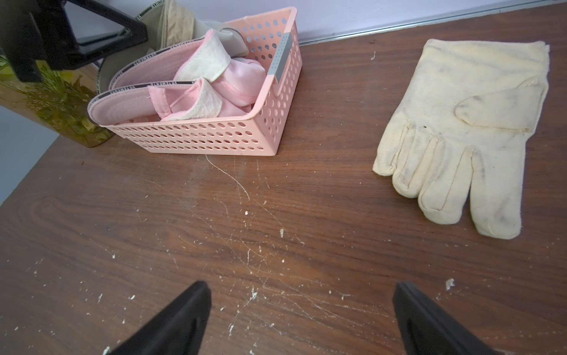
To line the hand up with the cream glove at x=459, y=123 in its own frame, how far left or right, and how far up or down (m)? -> right: 0.191 meters / up: 0.039 meters
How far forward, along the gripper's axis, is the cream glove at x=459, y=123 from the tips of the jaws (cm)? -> roughly 17.2 centimeters
